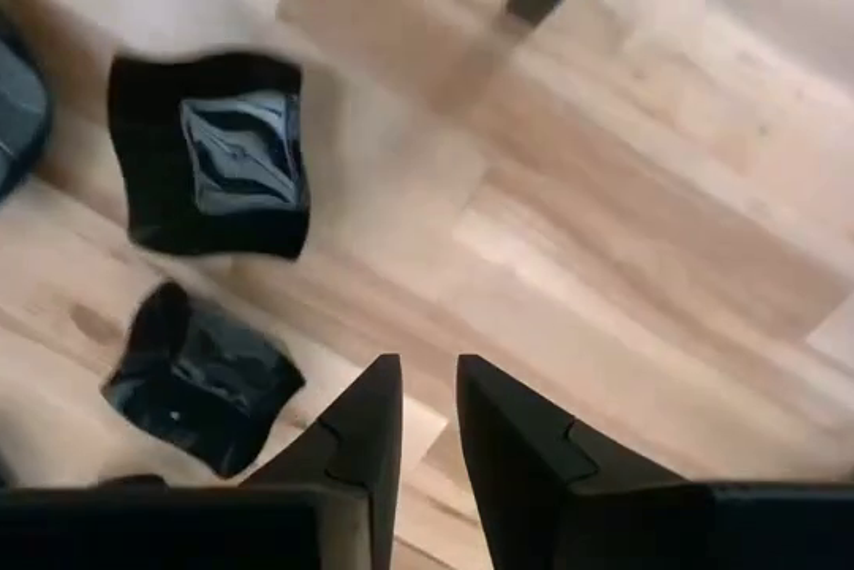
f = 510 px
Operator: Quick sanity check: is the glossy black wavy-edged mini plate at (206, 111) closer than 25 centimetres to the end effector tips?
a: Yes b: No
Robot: a
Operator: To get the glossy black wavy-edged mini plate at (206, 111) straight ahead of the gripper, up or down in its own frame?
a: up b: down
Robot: a
